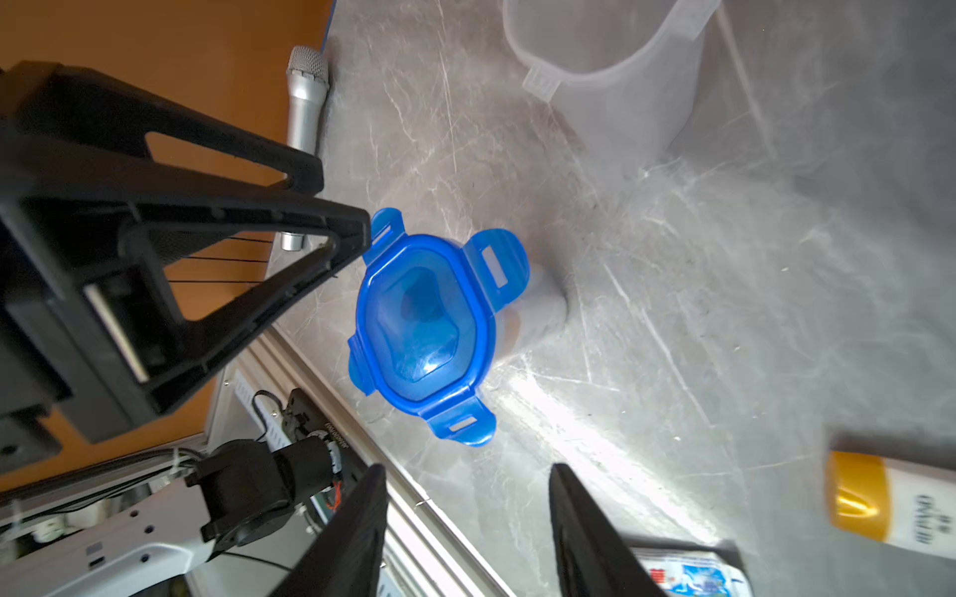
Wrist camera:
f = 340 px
Operator: gripper to the blue lid at pixel x=436, y=289 move?? left right up down fwd back
Measure in centimetres. Reply in plain English.
Robot: The move that takes the tool tip to the blue lid at pixel x=436, y=289, in its own frame, is 1.6 cm to the left, 1.6 cm up and 8.3 cm forward.
Operator: From the wrist camera's point of view, how high or low is the toothpaste tube at pixel x=685, y=573 relative to the gripper's aim, in centimetres? Reply in plain English.
Robot: In end-effector coordinates, the vertical delta from the gripper's pointing axis to the toothpaste tube at pixel x=685, y=573 is 17.1 cm down.
Operator: How far does the toothpaste tube at pixel x=685, y=573 sit to either side of the jaws, in centimetres? Reply in plain English.
Robot: Laterally, the toothpaste tube at pixel x=685, y=573 lies away from the gripper tips by 14.5 cm to the right.
Operator: How much further along its pointing direction must the tool tip go to reach the level of the toothpaste tube at pixel x=685, y=573, in centimetres? Reply in plain English.
Robot: The toothpaste tube at pixel x=685, y=573 lies ahead of the gripper tips, along the gripper axis, by 6.0 cm.
